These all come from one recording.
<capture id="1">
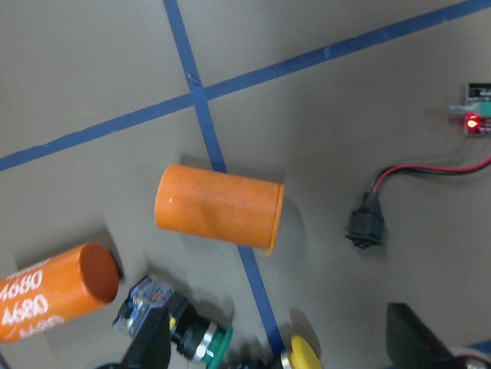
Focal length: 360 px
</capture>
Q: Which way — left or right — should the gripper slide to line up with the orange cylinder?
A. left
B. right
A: A
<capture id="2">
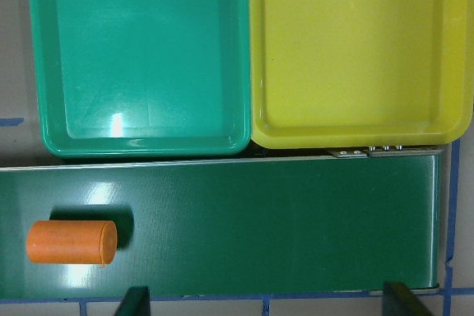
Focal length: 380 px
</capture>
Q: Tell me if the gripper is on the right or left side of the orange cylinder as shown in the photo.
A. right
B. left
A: A
